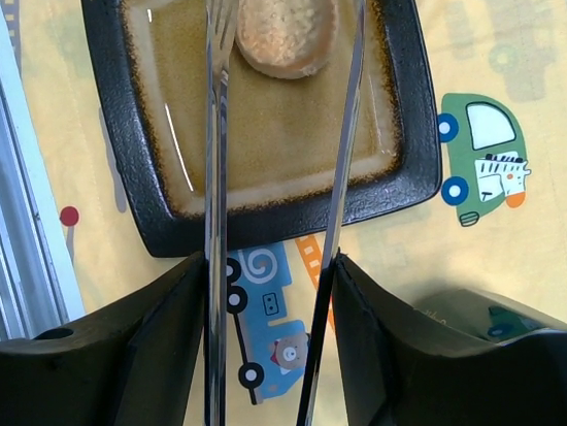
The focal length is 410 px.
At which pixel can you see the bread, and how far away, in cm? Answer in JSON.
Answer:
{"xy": [287, 15], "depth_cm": 24.5}

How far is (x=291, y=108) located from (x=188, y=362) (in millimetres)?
187

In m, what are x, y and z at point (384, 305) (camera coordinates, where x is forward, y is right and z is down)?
(0.094, 0.024, 0.022)

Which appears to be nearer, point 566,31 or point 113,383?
point 113,383

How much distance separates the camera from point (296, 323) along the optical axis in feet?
0.92

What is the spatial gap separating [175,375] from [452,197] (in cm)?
22.3

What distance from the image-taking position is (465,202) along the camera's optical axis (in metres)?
0.27

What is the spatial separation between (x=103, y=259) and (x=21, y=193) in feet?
0.26

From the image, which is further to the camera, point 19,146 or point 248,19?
point 19,146

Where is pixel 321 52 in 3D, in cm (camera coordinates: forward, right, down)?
(25.2, 2.3, -10.0)

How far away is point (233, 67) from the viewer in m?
0.26

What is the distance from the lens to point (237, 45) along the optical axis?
0.26 m

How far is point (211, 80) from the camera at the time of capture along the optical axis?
0.866ft

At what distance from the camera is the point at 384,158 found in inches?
10.06

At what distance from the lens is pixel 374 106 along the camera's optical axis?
25.6 cm

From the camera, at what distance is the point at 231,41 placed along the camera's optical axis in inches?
10.06

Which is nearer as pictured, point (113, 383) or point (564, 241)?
point (113, 383)

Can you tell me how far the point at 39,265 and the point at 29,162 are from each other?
0.07m
